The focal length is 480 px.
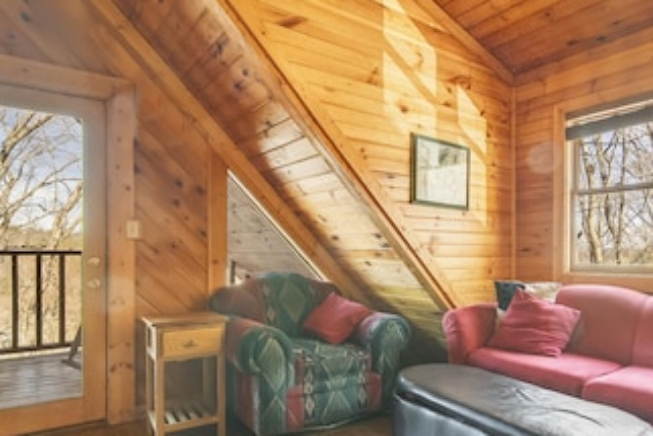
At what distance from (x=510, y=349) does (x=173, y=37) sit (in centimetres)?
275

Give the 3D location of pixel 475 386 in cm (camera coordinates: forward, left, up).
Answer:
(197, -67, -75)

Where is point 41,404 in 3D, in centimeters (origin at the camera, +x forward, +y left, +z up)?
(295, 163, -111)

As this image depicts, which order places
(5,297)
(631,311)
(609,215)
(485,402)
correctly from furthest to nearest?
(5,297) > (609,215) > (631,311) > (485,402)

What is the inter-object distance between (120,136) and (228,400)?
178 centimetres

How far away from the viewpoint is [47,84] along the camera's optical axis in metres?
3.06

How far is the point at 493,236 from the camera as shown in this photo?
3.45 metres

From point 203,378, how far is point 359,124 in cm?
195

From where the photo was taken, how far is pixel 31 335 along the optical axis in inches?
170

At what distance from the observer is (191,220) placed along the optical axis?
343cm

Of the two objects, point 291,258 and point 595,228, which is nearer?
point 595,228

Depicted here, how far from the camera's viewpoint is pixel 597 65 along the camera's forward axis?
122 inches

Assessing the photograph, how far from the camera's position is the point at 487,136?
3.44 metres

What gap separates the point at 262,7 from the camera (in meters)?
2.48

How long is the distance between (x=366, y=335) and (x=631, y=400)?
5.31 ft

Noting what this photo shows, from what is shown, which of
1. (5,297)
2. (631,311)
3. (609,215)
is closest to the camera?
(631,311)

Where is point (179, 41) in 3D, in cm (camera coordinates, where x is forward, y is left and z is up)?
(307, 83, 102)

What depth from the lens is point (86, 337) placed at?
3087 mm

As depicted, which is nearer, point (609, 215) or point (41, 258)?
point (609, 215)

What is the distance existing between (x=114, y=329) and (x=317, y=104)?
73.7 inches

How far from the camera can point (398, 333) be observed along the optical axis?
312cm

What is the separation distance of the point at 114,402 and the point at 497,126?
10.5ft

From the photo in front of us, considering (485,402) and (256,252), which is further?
(256,252)
